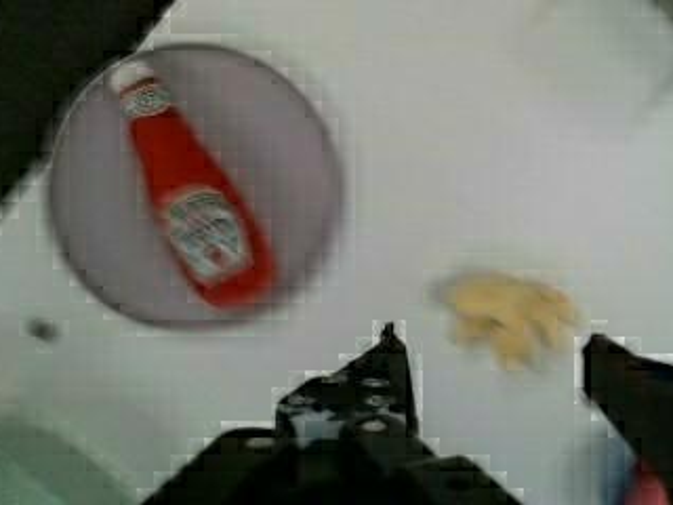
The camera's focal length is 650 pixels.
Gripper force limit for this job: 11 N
Q1. What's the depth of the white table near 507,135 in this frame?
A1. About 0.540m.

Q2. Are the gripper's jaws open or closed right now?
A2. They look open

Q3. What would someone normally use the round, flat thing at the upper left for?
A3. Serving or holding food

Q4. Distance from the white table near 507,135 to point 667,215?
A4. Around 0.145m, point to point.

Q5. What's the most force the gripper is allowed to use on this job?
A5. 11 N

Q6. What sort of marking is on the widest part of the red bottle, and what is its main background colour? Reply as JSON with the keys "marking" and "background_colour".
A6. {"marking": "printed label", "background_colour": "white"}

